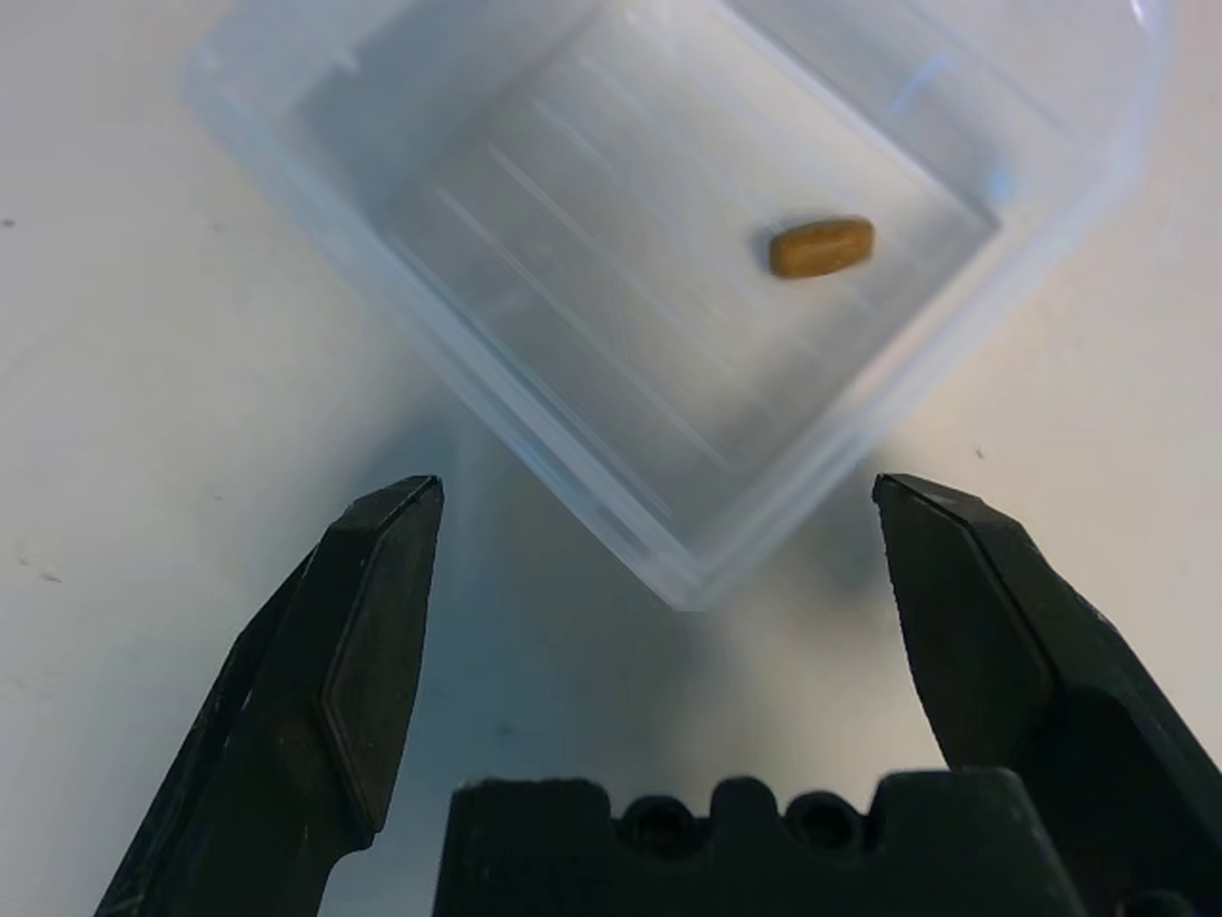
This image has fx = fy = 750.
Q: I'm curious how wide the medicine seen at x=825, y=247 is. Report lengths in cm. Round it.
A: Close to 1 cm.
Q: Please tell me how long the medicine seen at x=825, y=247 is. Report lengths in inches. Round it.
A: Best guess, 1 in.
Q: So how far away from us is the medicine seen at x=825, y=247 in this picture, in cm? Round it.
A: 14 cm or so.
